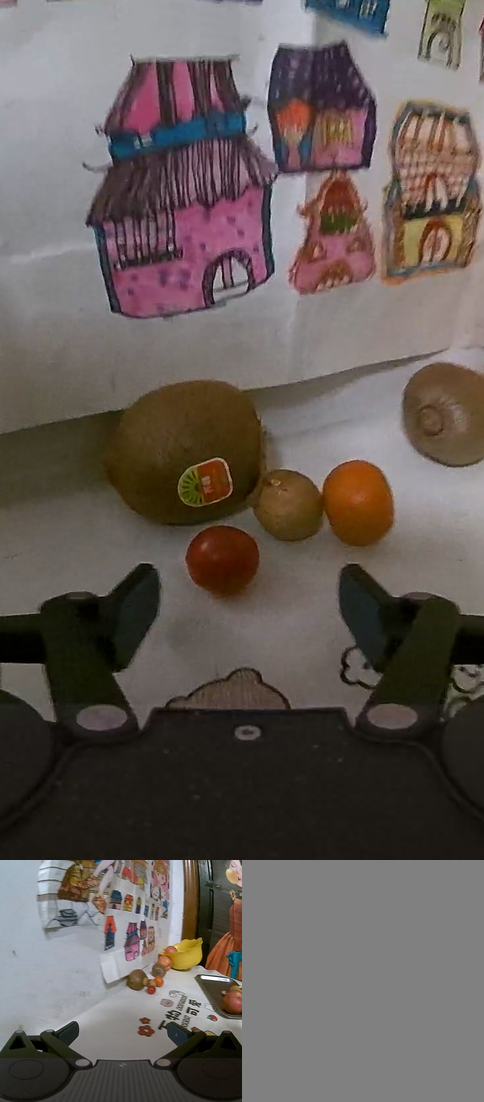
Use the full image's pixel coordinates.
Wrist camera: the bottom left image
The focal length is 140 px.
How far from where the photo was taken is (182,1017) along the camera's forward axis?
0.284m

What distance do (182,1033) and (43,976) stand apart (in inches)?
8.06

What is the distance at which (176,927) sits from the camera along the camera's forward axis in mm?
709

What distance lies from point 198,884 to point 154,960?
0.735 metres

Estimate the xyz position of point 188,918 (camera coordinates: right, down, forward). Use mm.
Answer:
(373, -356, 650)

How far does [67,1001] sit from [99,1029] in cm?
8.2

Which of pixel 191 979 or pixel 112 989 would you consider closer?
pixel 112 989

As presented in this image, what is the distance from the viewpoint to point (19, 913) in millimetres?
132

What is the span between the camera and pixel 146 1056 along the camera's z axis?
188 millimetres

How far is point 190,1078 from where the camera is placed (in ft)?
0.133

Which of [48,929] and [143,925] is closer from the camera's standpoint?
[48,929]

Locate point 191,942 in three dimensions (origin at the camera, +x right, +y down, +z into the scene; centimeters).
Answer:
(35.7, -20.1, 61.9)

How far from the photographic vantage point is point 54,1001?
0.733 feet

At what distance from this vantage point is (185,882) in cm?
57.5

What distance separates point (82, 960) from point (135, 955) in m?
0.196

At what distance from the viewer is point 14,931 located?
13.4cm
